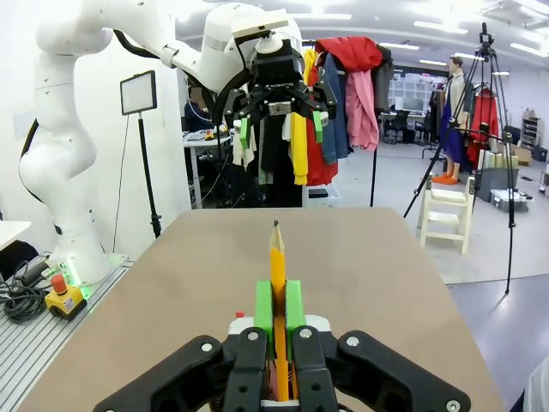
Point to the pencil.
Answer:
(276, 284)

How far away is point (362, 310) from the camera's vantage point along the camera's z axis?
0.450 meters

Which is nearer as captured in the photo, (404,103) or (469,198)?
(469,198)

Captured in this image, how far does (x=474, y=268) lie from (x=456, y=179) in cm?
232.7

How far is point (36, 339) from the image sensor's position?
1.738ft

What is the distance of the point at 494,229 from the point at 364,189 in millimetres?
1646

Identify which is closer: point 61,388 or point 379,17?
point 61,388

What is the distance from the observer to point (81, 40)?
20.20 inches

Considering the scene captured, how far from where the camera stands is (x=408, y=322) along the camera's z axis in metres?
0.410

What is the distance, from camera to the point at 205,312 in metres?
0.461

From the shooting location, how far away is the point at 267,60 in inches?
15.65

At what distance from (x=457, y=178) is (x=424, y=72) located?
2411 mm

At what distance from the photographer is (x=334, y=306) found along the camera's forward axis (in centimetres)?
46.3

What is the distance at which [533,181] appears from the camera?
4.175m

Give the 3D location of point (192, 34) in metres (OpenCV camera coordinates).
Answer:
(-1.461, -3.156, 4.764)

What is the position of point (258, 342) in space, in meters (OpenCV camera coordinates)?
(-0.006, 0.045, 0.102)

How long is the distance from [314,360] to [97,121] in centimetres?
180.4

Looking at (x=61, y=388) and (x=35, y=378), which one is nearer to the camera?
(x=61, y=388)
